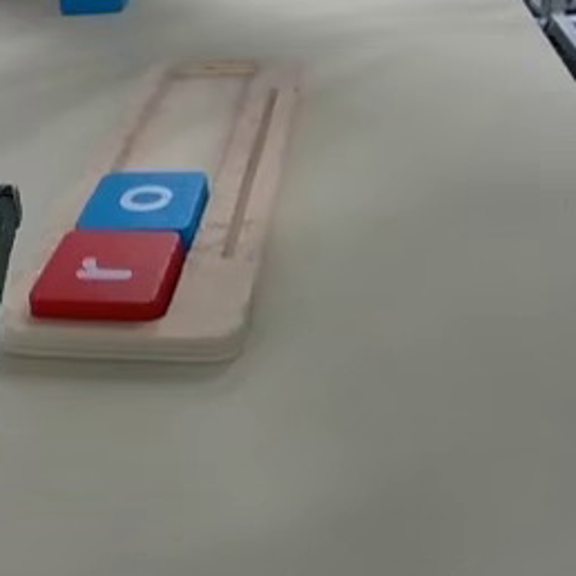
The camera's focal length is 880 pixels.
1. Compared to 5 cm, is the red block located at (103, 273) wider?
No.
2. Which is nearer to the camera, would you say: the pale wooden tray or the blue block located at (132, 197)?
blue block
